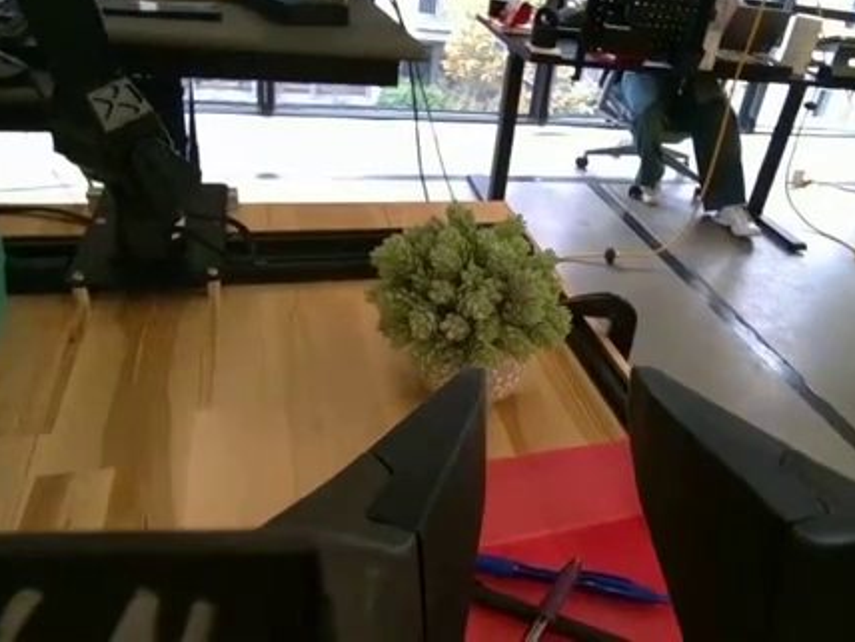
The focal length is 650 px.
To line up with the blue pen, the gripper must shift right.
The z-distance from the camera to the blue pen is 15.1 inches.
